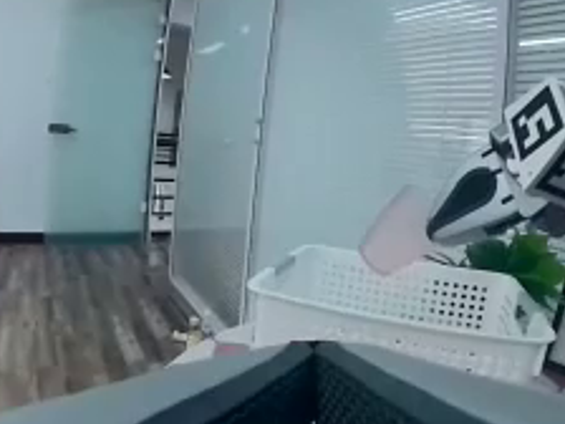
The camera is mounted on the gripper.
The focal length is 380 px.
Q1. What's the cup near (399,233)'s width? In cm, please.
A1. approx. 7.2 cm

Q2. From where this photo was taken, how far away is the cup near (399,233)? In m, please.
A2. approx. 0.419 m

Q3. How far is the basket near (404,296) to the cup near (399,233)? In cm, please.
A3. approx. 24.7 cm

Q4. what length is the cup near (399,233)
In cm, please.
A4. approx. 10.9 cm

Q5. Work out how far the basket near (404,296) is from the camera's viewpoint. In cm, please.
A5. approx. 61.0 cm

